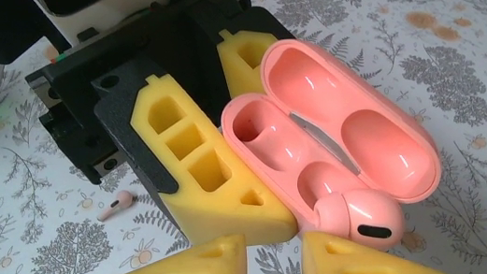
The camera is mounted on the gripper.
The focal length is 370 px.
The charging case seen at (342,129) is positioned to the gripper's right.
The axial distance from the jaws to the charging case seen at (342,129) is 22 mm.
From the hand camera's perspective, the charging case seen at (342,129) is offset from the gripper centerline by 23 mm up.
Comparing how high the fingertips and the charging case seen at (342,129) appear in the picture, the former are lower.
